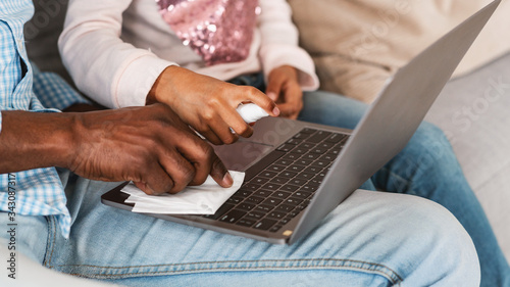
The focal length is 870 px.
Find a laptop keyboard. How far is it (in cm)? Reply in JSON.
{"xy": [283, 181], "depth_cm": 114.0}
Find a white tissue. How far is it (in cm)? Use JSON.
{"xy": [185, 198], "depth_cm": 107.0}
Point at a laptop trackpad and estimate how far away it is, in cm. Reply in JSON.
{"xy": [241, 153], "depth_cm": 124.9}
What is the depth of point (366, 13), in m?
1.712
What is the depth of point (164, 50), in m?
1.426
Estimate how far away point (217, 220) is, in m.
1.038
